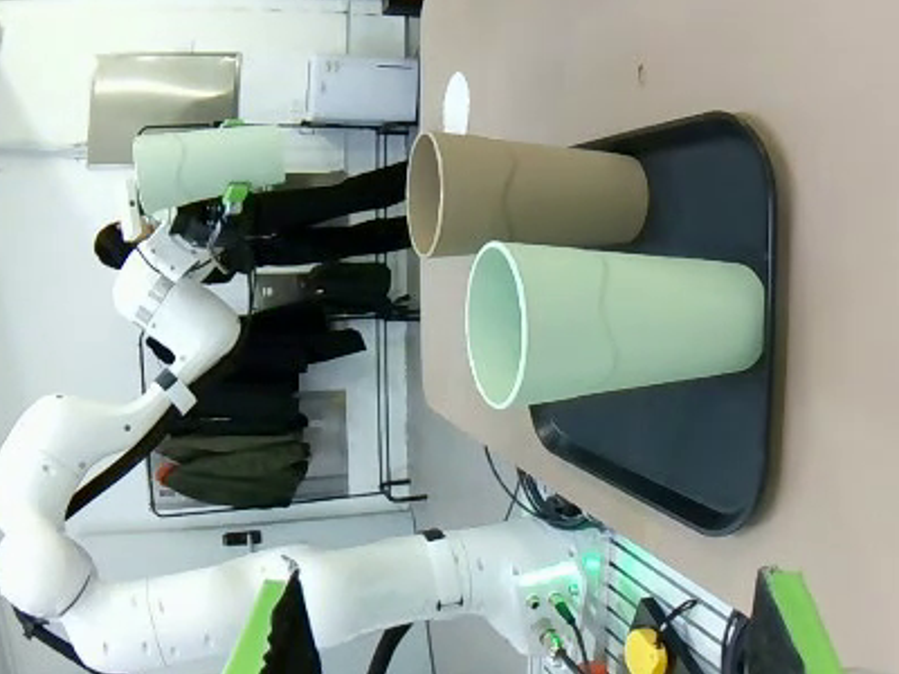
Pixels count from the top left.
Prompt: To centre the tray located at [682, 448] in the photo, should the tray located at [682, 448] be slid right or left, as seen from the camera?
[A] left
[B] right
Response: [A]

Prompt: Does moving the tray located at [682, 448] to the image centre require decreasing its x-coordinate?
[A] yes
[B] no
Response: [A]

